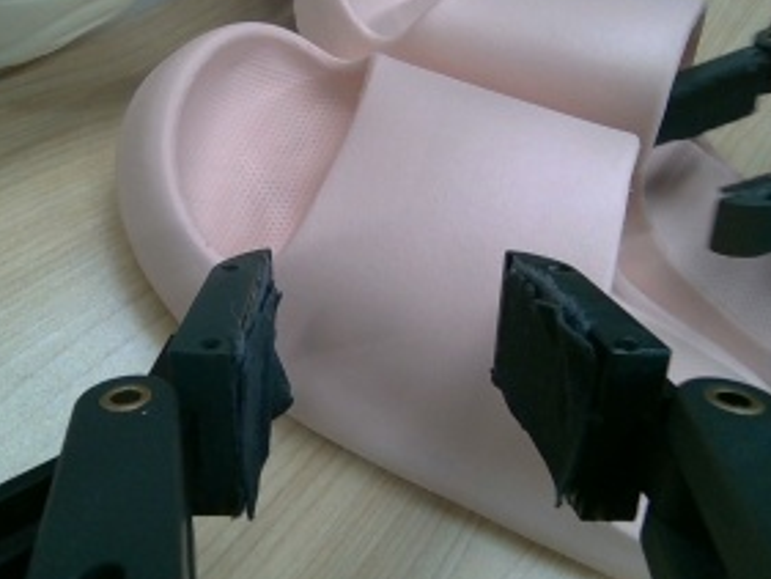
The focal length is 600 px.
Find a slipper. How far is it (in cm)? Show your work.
Location: (363, 166)
Opposite edges: (345, 446), (501, 98)
Apparent size = √((501 - 345)² + (446 - 98)²) = 381 px
Physical size ≈ 10.6 cm
Distance from the camera = focal length × physical size / apparent size = 600 × 10.6 / 381 = 16.7 cm
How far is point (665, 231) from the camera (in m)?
0.220
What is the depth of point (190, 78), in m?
0.161
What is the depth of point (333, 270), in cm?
14.7
